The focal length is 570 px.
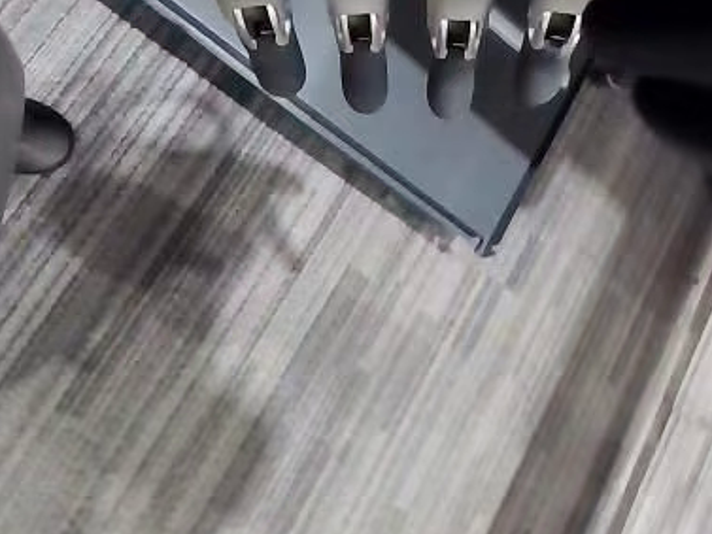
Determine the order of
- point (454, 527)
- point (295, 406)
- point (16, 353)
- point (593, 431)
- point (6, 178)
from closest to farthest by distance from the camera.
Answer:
1. point (6, 178)
2. point (16, 353)
3. point (295, 406)
4. point (454, 527)
5. point (593, 431)

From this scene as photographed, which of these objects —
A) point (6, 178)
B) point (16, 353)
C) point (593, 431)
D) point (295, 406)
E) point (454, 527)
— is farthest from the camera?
point (593, 431)

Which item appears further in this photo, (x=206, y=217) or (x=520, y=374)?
(x=520, y=374)

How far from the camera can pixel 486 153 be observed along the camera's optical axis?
0.557 metres

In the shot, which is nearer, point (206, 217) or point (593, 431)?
point (206, 217)

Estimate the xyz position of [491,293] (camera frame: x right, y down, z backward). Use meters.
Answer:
(0.182, 0.035, -0.750)

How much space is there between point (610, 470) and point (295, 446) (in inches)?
19.40

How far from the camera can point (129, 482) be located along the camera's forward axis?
62.5 cm

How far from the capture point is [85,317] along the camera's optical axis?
601 mm

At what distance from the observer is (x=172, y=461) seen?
2.088 feet

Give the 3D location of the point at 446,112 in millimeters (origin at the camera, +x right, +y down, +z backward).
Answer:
(28, -47, -171)

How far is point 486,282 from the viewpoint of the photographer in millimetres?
747

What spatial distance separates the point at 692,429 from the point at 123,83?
951 mm

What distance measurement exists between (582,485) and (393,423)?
0.331 m

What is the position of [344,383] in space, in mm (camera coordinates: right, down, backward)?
(-10, 137, -691)

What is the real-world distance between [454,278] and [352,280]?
0.138 m

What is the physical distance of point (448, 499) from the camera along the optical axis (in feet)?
2.459

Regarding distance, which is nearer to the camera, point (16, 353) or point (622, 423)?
point (16, 353)

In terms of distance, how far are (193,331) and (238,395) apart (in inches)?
3.38

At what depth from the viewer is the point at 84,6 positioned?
57.9cm

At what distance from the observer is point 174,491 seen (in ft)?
2.098

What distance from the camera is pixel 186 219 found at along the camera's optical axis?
0.623 m

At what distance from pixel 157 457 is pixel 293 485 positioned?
0.149 meters
